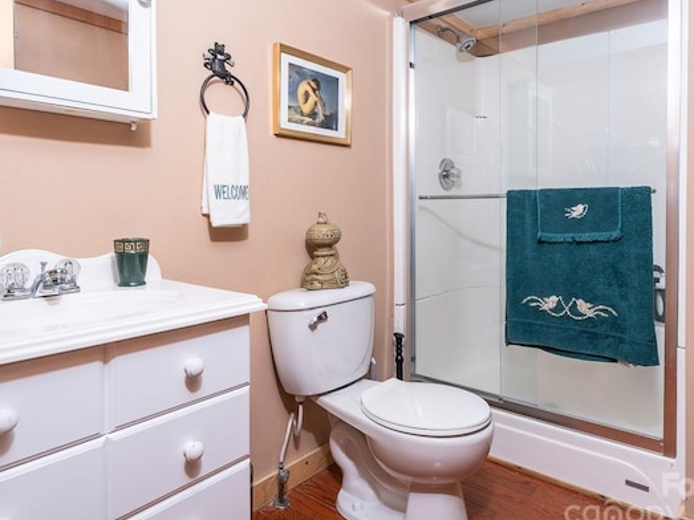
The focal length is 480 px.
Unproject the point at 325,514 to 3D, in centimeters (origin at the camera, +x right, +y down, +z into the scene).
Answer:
(-7, 90, 171)

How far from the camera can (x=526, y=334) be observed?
1.94 meters

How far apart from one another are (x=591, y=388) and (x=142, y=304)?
1.76m

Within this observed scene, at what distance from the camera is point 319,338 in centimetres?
166

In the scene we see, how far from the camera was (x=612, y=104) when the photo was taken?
2.01 metres

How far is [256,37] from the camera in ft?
5.49

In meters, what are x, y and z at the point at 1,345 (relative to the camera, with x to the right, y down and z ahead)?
(-0.52, 0.13, 0.76)

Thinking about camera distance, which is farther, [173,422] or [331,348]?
[331,348]

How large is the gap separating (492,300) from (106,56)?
1.84 m

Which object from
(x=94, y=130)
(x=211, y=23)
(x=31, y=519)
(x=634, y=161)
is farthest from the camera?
(x=634, y=161)

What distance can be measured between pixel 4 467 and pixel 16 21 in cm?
96

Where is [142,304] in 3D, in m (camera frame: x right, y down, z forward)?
(-0.51, 0.11, 1.25)

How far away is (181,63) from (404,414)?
1.25 meters

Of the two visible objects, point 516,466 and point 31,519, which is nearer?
point 31,519

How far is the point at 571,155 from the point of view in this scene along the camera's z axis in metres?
2.01

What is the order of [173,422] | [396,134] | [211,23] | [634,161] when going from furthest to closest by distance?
[396,134] → [634,161] → [211,23] → [173,422]

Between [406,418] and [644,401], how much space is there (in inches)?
39.2

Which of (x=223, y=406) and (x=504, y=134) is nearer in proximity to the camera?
(x=223, y=406)

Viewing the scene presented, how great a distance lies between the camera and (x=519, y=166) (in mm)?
2107

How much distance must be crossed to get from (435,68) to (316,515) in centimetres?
200

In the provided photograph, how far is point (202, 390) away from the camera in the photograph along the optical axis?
105cm

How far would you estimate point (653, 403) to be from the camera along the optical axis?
1693 mm

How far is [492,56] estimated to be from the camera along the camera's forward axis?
223 centimetres
